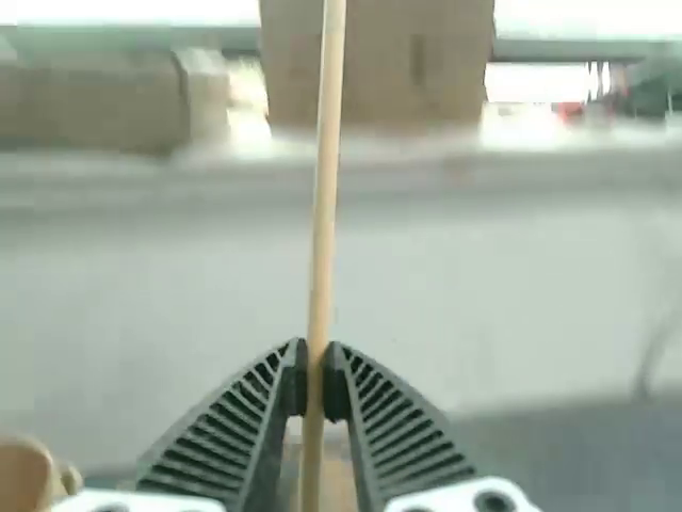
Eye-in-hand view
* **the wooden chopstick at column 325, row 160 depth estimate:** 128 millimeters
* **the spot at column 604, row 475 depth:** 433 millimeters
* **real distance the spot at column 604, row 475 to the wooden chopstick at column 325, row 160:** 443 millimeters
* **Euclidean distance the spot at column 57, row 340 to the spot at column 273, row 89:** 279 millimeters
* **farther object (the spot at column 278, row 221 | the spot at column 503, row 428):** The spot at column 503, row 428
